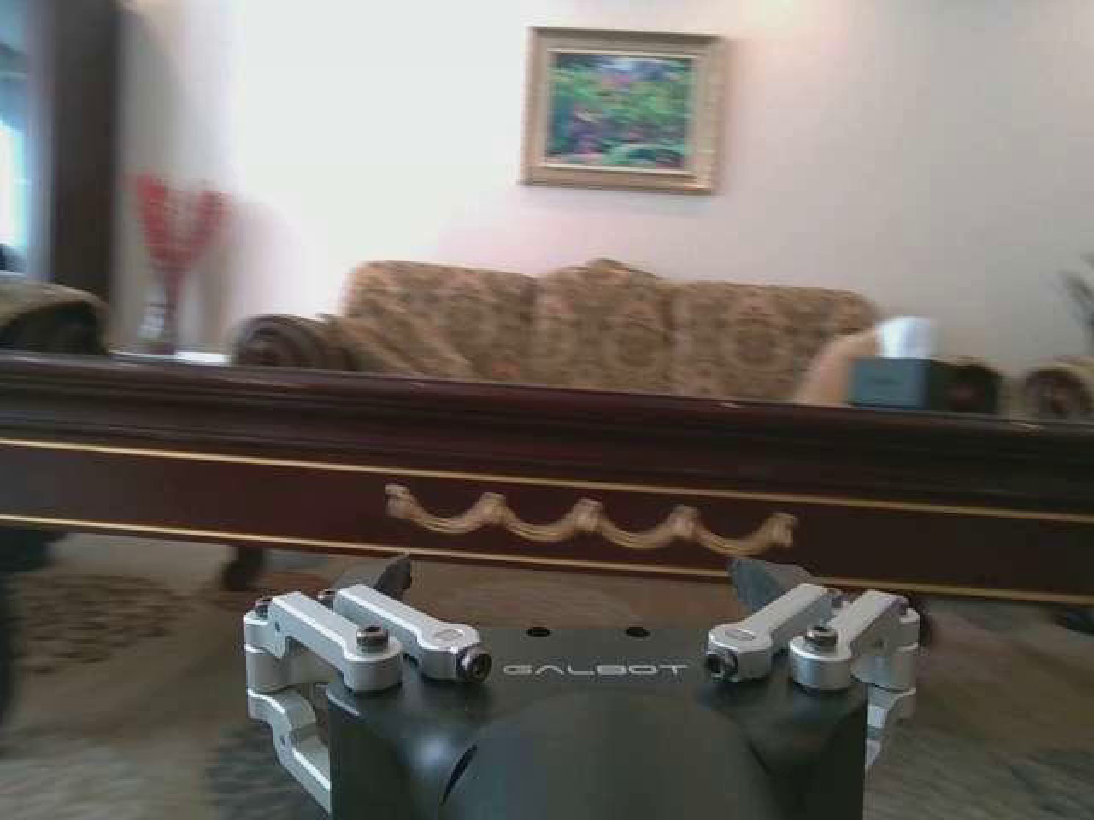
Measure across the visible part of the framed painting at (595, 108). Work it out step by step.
Physical span ≈ 81.7 cm
Edge pixels: (526, 105), (721, 115)
Apparent span = sqrt((721 - 526)^2 + (115 - 105)^2) = 195 px
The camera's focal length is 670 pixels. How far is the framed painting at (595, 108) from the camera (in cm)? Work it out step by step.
Distance from the camera = focal length * physical span / apparent span = 670 * 81.7 / 195 = 280.7 cm
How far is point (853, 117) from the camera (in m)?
2.76
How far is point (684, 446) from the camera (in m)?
0.74
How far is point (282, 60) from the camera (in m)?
2.88
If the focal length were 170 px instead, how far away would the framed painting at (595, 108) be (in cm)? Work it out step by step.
Distance from the camera = focal length * physical span / apparent span = 170 * 81.7 / 195 = 71.2 cm
